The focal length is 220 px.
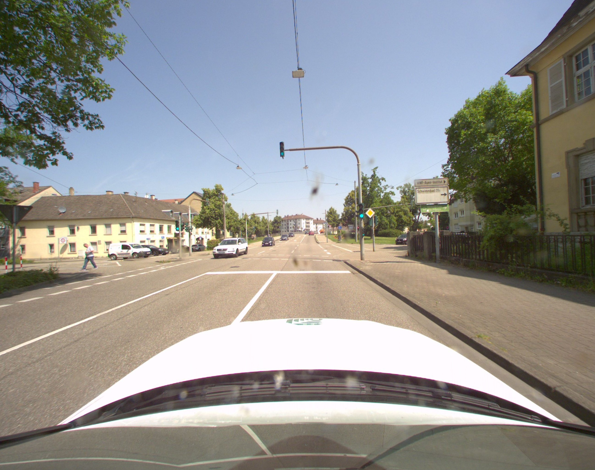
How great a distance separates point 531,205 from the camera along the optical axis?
732 centimetres

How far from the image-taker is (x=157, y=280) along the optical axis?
333 inches

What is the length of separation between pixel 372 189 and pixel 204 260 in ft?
142

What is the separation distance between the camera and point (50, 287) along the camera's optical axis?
8.10 metres

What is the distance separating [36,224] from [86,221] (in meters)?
8.64

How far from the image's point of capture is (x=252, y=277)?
27.1ft

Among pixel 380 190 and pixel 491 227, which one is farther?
pixel 380 190

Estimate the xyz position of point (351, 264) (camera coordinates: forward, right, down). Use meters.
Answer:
(10.75, 2.64, 1.43)

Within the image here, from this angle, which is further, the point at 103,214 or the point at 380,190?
the point at 380,190

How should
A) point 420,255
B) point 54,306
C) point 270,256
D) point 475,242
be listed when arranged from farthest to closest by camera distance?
point 270,256, point 420,255, point 475,242, point 54,306

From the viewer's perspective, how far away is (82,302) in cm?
562

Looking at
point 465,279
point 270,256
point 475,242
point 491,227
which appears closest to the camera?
point 465,279

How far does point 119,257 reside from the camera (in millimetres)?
23667

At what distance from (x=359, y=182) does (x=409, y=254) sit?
5.45 metres

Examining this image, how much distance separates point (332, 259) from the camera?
13.8 m

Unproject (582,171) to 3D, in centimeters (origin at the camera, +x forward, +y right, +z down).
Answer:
(818, 1073, -234)

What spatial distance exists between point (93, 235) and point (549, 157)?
52.0 meters

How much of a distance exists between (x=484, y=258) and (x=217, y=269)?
35.6 ft

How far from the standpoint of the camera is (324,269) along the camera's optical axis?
10.1m

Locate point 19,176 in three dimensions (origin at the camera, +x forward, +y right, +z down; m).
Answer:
(19.48, -23.73, -4.98)

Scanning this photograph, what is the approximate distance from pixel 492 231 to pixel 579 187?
15.8 ft

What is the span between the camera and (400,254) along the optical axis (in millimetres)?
15378

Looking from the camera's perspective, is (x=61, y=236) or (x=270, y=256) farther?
(x=61, y=236)
